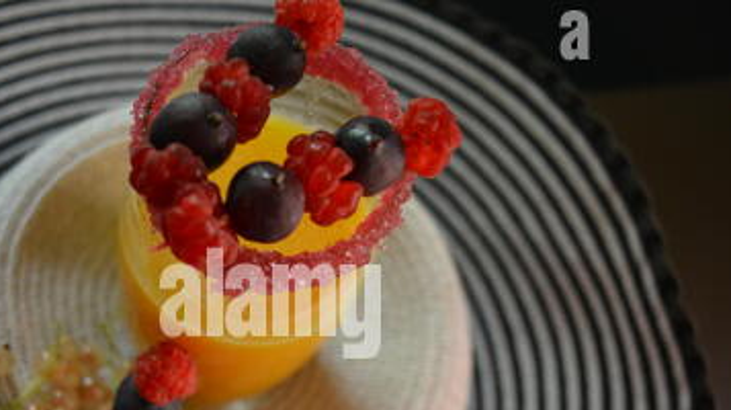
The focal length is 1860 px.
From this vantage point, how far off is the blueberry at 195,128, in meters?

0.426 m

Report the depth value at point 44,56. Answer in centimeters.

58.7 cm

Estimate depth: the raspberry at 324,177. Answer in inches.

16.8 in

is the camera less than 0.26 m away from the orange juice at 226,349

no

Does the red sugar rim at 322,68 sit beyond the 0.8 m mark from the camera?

no

